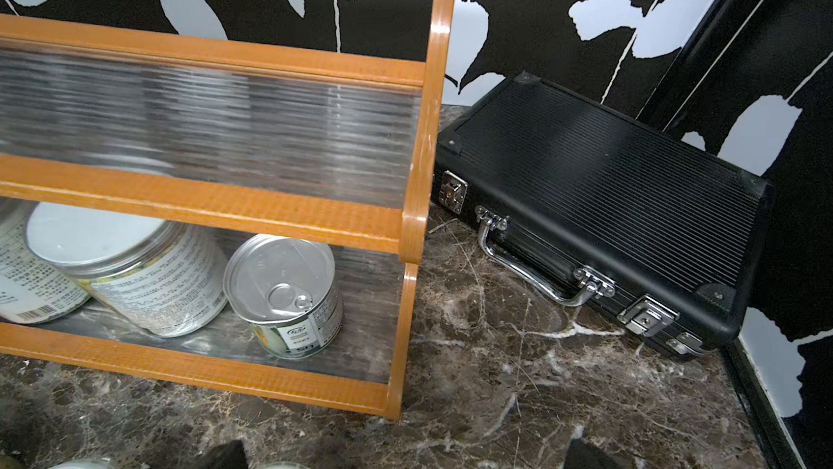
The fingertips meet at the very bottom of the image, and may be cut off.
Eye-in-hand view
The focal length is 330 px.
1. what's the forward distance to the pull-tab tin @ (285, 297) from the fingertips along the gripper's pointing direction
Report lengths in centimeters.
12.6 centimeters.
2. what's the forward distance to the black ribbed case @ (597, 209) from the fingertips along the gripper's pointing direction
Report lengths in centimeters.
22.6 centimeters.
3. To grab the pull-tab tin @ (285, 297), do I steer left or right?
Left.
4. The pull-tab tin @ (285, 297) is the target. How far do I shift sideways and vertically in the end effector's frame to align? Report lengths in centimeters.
Left by 7.8 centimeters, down by 2.8 centimeters.
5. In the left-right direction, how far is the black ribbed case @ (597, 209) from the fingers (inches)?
Right by 6.9 inches.
